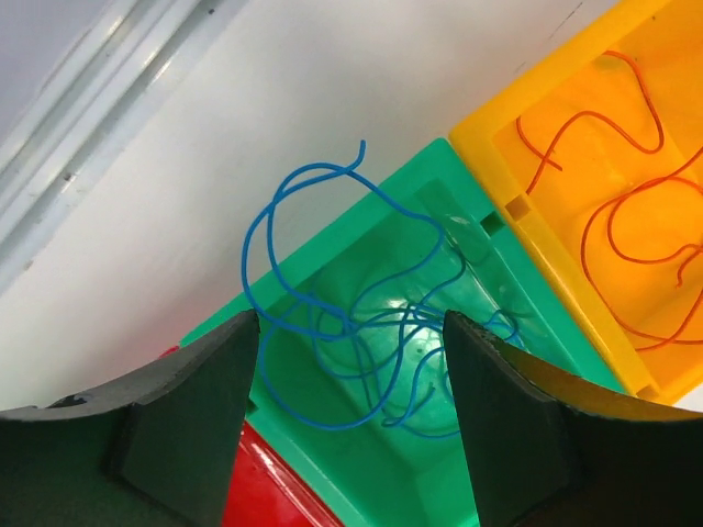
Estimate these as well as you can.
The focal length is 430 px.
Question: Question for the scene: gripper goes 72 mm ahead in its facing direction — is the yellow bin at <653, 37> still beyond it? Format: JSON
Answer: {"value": true}

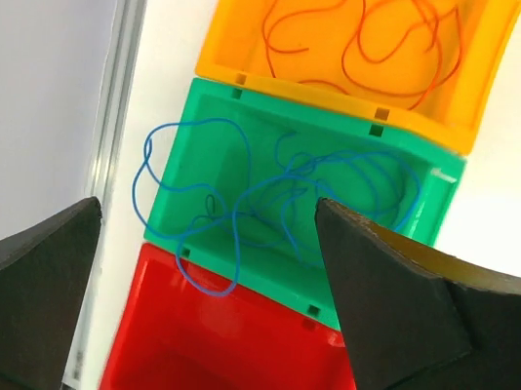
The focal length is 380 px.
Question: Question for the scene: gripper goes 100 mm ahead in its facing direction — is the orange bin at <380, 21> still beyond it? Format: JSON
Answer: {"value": true}

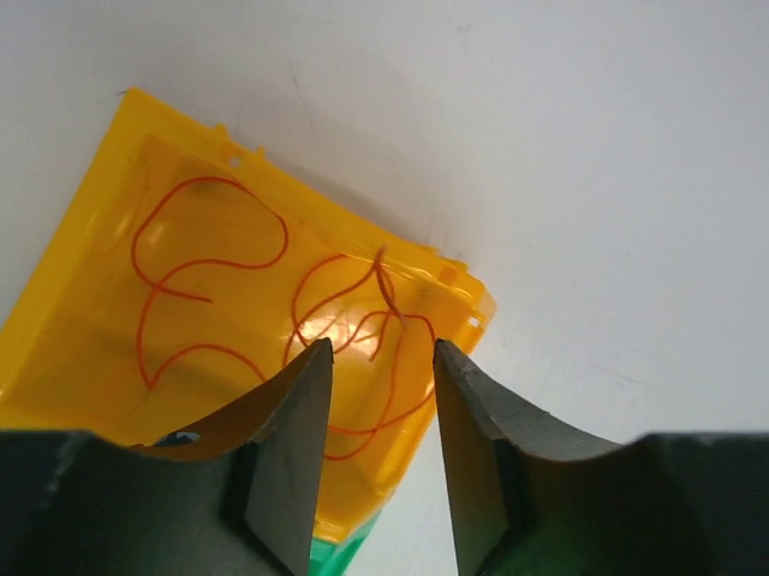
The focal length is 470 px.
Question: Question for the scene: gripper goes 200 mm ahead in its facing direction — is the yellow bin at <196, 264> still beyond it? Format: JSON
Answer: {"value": false}

